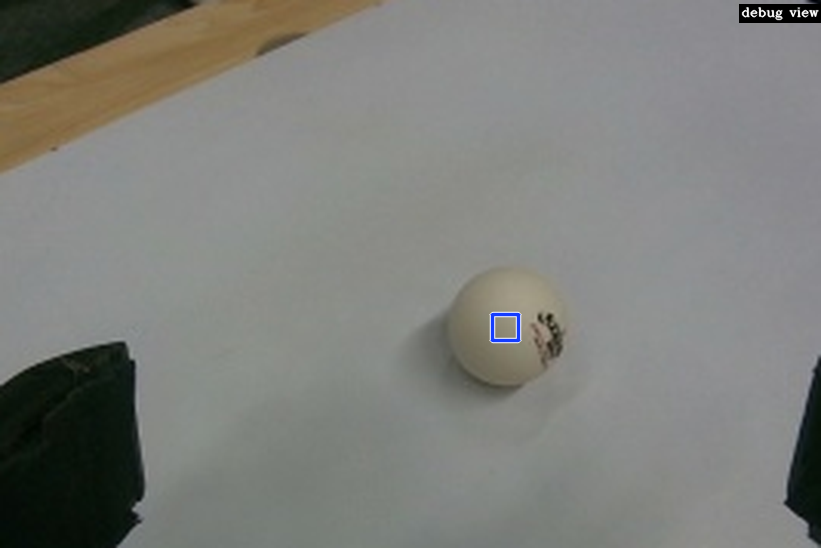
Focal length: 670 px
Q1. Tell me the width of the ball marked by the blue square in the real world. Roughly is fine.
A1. It's about 39 millimetres across.

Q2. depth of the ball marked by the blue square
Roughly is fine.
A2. Somewhere near 212 millimetres.

